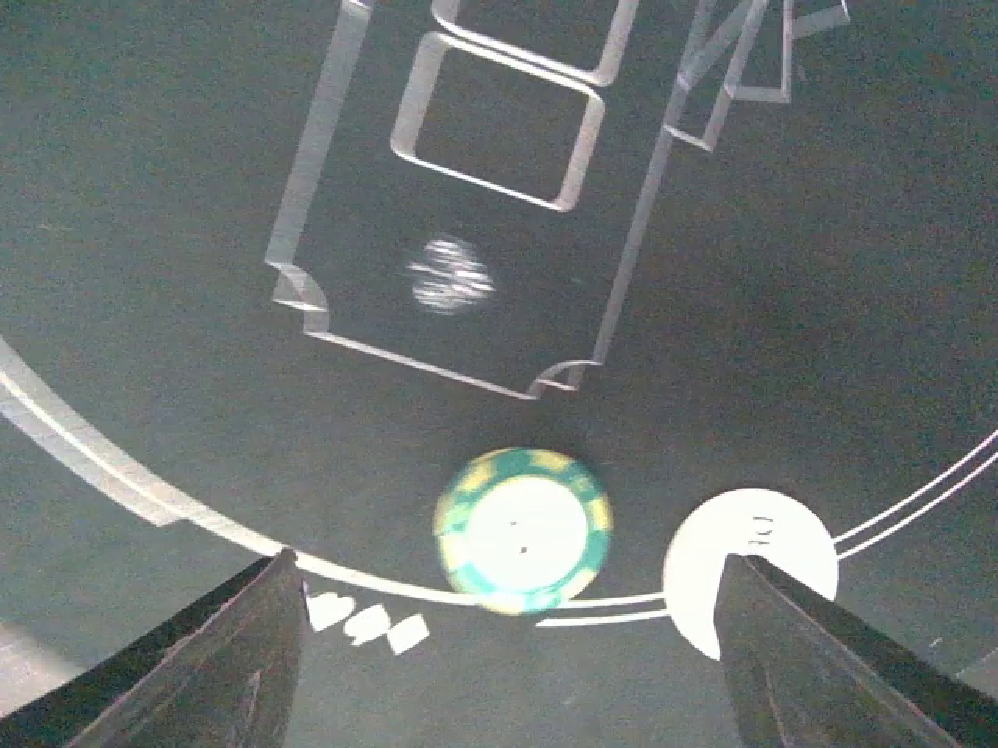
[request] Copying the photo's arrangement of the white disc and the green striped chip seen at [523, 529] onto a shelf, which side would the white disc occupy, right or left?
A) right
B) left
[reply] A
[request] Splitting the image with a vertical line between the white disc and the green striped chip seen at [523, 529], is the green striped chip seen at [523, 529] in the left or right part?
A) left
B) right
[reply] A
